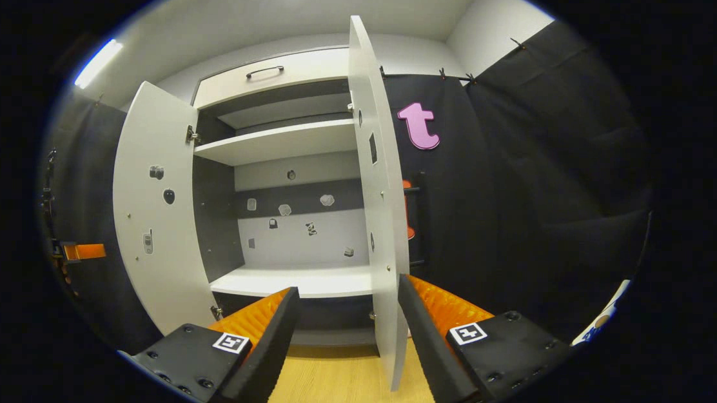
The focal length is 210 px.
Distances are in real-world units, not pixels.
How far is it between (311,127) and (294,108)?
0.843ft

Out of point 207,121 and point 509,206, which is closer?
point 207,121

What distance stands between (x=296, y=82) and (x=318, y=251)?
690 mm

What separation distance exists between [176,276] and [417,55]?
7.495ft

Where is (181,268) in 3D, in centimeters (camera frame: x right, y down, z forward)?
(-47.4, 21.2, 37.8)

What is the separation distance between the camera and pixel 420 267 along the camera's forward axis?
968 millimetres

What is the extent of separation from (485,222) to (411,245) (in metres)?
0.431

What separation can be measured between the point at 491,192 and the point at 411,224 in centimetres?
49.5

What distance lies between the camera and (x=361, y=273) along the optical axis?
633 millimetres

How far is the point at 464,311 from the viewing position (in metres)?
0.091

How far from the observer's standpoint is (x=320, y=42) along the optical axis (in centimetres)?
145.7

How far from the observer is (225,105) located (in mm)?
488

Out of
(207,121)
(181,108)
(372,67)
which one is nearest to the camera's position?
(372,67)

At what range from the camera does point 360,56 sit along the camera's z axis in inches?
10.01

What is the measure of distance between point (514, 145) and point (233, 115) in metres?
1.269

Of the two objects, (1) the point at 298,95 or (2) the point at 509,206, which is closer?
(1) the point at 298,95

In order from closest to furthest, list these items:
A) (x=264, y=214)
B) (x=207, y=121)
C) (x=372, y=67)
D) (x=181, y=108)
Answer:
(x=372, y=67), (x=181, y=108), (x=207, y=121), (x=264, y=214)

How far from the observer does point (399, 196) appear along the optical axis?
221 millimetres

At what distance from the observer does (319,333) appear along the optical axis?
23.17 inches

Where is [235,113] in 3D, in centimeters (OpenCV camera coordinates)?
(-42.3, -35.2, 56.8)

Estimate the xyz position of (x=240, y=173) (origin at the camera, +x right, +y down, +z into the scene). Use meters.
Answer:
(-0.484, -0.132, 0.743)

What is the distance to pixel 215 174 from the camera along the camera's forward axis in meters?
0.604

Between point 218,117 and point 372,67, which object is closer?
point 372,67
